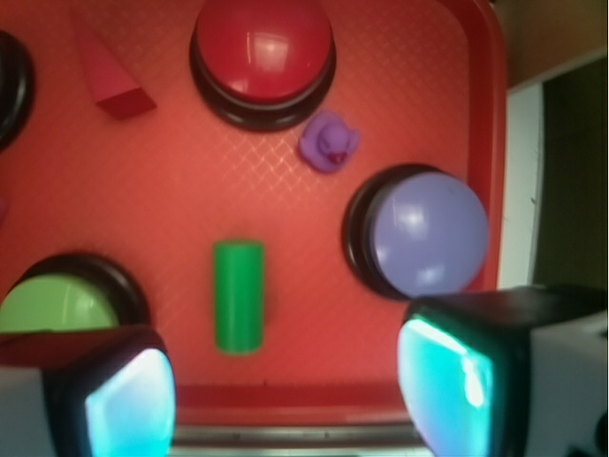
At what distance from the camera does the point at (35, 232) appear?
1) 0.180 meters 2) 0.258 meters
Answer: 1
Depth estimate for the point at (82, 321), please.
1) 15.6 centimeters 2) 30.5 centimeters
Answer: 1
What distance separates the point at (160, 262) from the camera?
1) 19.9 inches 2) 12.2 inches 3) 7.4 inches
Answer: 3
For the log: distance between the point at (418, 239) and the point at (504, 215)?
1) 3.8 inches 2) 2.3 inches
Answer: 1
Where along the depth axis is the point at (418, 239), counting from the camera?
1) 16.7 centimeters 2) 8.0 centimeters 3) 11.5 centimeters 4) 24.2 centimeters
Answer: 1
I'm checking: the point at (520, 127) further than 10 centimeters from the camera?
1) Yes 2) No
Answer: 1
